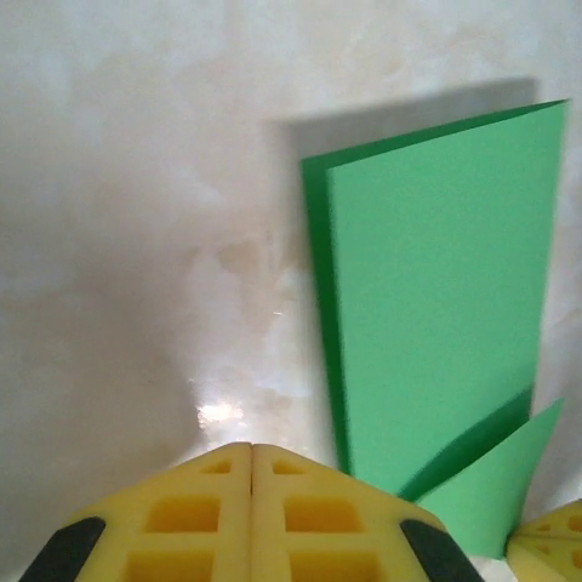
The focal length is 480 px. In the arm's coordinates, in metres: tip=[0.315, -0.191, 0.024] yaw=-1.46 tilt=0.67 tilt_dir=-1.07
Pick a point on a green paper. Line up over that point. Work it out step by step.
Green paper: pixel (480, 502)
Going straight down, the gripper lands at: (219, 444)
Gap right in the picture ~ 0.108 m
Gap up in the picture ~ -0.057 m
Picture right, in the arm's axes = (cos(yaw), sin(yaw)) = (cos(-1.46), sin(-1.46)) = (0.111, -0.994)
Picture up, in the arm's axes = (-sin(yaw), cos(yaw)) = (0.994, 0.111)
Move = gap right * picture right + gap up * picture up = 0.108 * (0.111, -0.994) + (-0.057) * (0.994, 0.111) = (-0.045, -0.114) m
Target = tip + move = (0.315, -0.191) + (-0.045, -0.114) = (0.270, -0.305) m
Length of the move = sqrt((-0.045)**2 + (-0.114)**2) = 0.123 m
Lined up before moving (within 0.02 m)? 0.123 >= 0.02, so no
